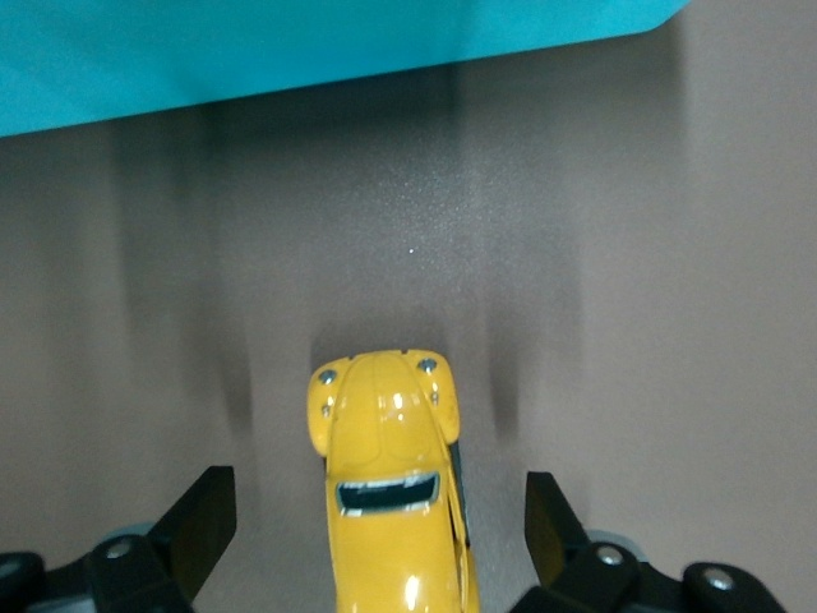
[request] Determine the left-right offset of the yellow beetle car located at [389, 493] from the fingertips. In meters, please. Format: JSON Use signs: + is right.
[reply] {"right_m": 0.004}
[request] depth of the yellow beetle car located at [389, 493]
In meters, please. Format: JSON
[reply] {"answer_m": 0.136}
